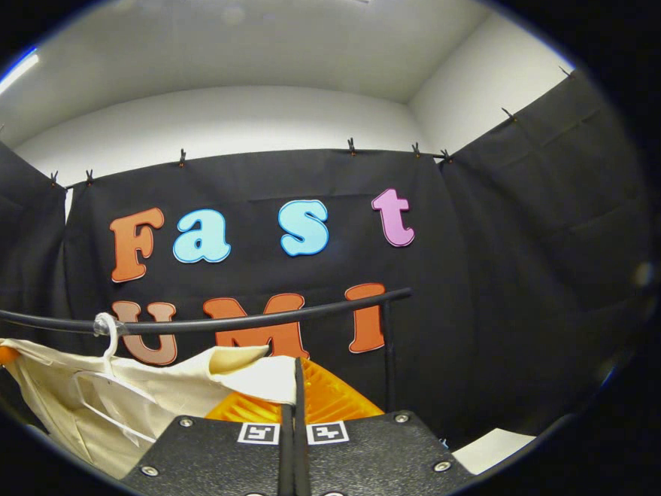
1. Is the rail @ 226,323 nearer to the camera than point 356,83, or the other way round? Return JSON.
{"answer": "rail @ 226,323"}
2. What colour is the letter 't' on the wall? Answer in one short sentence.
The letter 't' is pinkish purple.
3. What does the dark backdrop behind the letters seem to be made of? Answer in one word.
Fabric
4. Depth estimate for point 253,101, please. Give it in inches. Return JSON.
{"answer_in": 57.8}
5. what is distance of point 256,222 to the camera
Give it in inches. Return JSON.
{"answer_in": 35.8}
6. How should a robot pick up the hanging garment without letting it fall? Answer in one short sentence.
Grip the hanger near its hook and lift it gently off the rail.
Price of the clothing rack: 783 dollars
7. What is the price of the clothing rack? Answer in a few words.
783 dollars
